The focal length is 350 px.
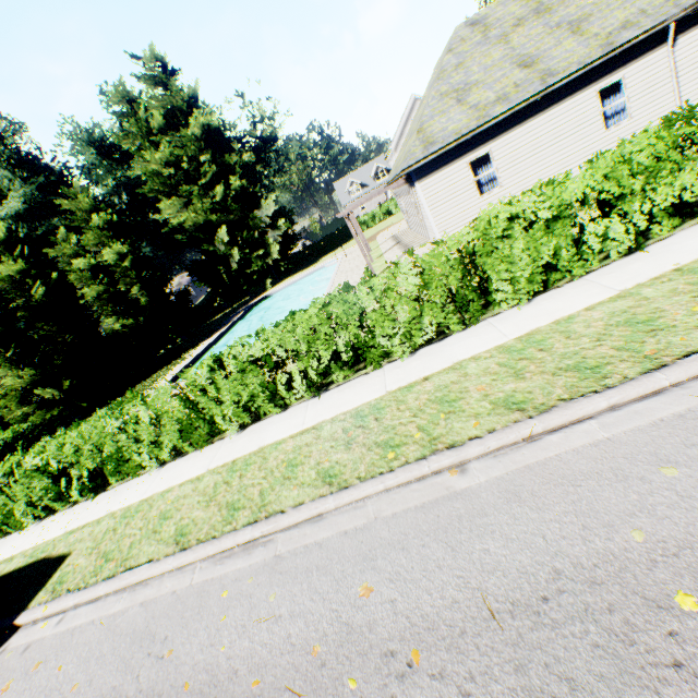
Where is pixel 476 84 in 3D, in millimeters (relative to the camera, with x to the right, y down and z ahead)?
(5182, -10787, 14234)

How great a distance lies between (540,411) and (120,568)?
661 cm

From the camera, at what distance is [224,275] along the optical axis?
36.9m

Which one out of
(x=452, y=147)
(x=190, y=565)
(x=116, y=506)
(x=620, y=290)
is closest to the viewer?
(x=190, y=565)

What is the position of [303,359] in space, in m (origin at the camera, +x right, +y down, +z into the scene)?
(-0.96, 0.22, 7.37)

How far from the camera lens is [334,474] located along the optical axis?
493 cm

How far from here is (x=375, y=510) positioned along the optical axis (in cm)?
416

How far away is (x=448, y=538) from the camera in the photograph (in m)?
3.41

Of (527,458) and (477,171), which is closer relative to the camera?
(527,458)

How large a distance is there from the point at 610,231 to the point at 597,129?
10808 mm

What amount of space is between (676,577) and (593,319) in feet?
12.0

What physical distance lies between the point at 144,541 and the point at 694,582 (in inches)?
273

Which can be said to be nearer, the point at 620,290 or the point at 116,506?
the point at 620,290

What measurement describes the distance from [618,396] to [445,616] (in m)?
2.85

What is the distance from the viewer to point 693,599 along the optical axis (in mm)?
2232

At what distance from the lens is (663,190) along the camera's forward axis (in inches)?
229

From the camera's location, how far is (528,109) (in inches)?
520

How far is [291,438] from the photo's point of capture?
21.2 ft

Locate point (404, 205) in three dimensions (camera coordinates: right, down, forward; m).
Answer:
(3.39, -8.83, 21.48)

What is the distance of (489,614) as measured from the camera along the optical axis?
8.87 feet

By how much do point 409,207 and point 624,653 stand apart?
20.0 m

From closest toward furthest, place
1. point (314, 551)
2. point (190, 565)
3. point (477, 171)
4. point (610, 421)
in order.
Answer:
point (610, 421), point (314, 551), point (190, 565), point (477, 171)
